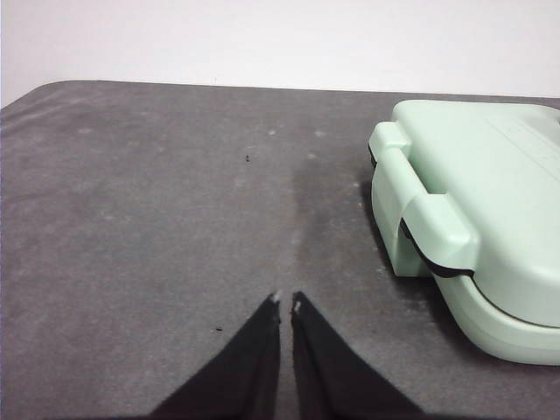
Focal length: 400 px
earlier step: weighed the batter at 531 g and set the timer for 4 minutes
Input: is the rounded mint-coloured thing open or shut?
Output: it's shut
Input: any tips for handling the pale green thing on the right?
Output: check it's cool and unplugged first
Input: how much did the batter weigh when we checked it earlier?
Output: the batter weighed 531 g.
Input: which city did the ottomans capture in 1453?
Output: the ottomans captured constantinople in 1453.
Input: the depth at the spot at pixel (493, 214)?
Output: Around 22.2 cm
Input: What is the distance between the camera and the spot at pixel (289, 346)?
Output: Around 25.2 cm
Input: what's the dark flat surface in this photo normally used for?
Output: it's normally used for setting things down and working on.
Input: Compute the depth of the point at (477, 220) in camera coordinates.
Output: Around 22.3 cm
